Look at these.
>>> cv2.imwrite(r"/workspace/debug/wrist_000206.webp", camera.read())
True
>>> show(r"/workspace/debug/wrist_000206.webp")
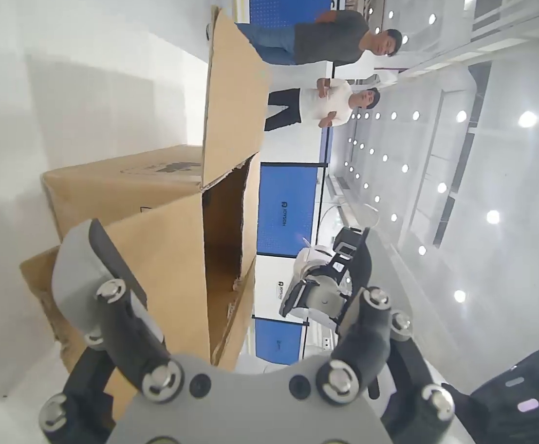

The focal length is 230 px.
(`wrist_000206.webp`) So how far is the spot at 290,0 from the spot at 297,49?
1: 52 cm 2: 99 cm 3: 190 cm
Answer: 2: 99 cm
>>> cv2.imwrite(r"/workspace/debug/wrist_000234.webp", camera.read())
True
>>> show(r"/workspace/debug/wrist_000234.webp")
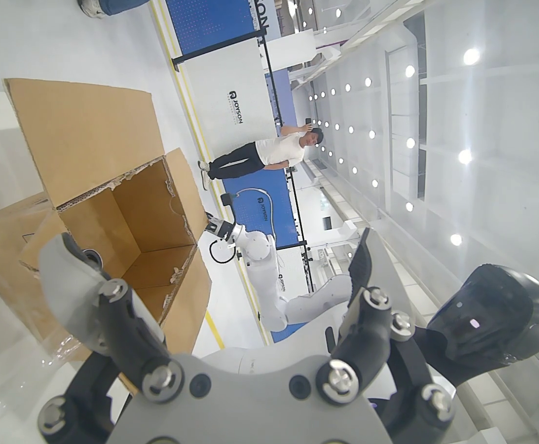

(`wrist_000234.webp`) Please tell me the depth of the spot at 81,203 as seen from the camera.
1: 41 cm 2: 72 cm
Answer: 1: 41 cm
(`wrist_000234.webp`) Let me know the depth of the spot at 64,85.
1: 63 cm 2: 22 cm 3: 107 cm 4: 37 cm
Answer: 2: 22 cm
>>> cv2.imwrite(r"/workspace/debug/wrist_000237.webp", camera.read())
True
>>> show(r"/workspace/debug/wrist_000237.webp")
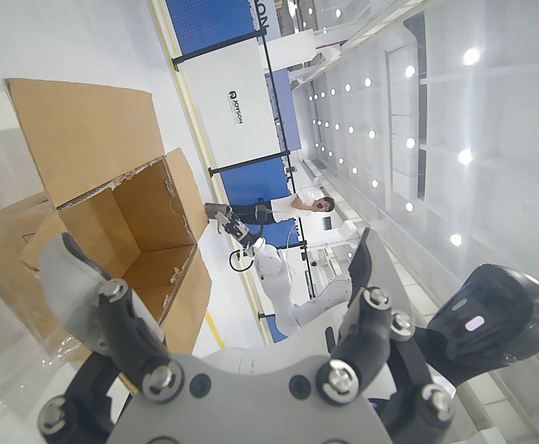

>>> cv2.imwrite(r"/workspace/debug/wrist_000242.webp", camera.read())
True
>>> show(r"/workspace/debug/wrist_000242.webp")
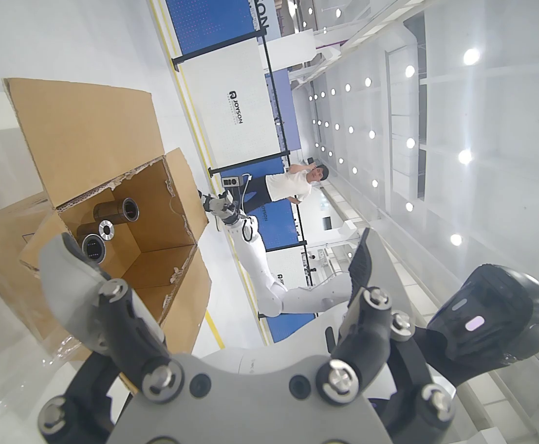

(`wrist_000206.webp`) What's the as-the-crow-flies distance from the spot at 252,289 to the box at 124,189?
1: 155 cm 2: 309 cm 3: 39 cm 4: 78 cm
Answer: 3: 39 cm
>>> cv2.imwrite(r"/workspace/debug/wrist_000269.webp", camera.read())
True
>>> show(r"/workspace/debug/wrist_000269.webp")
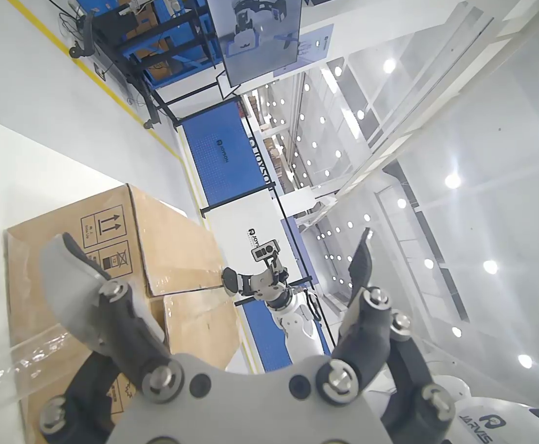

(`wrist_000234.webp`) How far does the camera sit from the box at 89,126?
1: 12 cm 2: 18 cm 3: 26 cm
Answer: 3: 26 cm
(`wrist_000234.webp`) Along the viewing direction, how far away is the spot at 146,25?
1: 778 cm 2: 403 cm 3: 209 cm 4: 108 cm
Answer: 3: 209 cm
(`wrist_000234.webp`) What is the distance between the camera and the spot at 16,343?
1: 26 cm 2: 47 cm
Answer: 1: 26 cm
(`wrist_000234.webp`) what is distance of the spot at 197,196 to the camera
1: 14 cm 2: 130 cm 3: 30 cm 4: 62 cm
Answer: 4: 62 cm
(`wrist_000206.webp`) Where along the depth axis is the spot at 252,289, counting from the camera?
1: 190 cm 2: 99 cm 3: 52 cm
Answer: 3: 52 cm
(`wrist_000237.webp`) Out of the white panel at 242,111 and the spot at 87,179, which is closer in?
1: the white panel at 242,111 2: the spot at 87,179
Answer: 2: the spot at 87,179
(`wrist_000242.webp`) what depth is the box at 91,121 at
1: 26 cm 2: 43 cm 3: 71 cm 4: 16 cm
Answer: 1: 26 cm
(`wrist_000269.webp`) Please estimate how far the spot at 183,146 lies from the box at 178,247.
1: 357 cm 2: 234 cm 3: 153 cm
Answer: 1: 357 cm
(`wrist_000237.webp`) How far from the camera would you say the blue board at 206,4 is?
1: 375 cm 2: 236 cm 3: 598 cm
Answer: 2: 236 cm
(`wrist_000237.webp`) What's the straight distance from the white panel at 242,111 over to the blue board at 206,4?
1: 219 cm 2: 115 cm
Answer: 2: 115 cm
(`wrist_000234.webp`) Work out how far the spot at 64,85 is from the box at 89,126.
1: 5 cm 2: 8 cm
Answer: 1: 5 cm
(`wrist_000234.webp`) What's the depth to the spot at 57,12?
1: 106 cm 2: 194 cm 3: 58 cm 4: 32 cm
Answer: 1: 106 cm
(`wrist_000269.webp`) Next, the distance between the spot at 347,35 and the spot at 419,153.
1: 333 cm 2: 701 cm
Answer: 1: 333 cm
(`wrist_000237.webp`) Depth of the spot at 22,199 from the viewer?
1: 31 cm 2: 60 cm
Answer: 1: 31 cm
